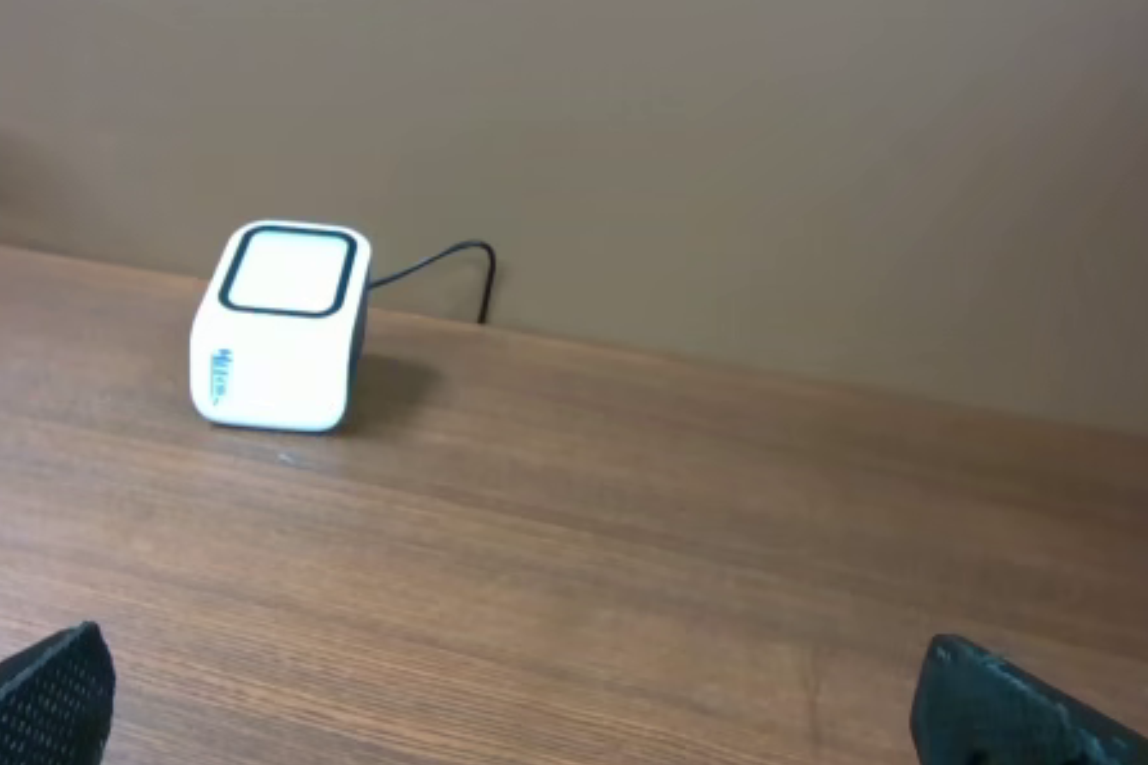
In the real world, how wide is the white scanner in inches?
3.7 in.
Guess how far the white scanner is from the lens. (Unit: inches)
18.3 in.
